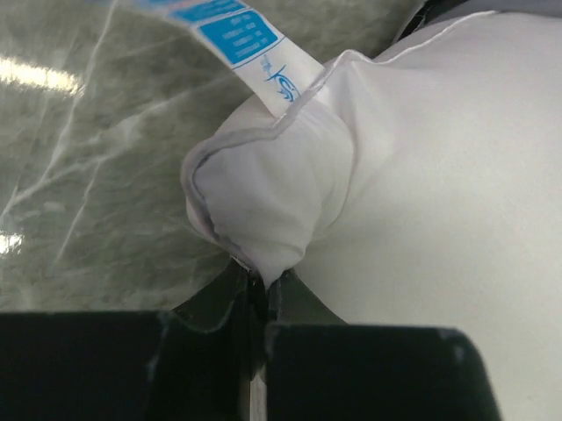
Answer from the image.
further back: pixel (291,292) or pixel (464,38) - Pixel (464,38)
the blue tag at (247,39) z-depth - 12.6 cm
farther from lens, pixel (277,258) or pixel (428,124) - Pixel (428,124)
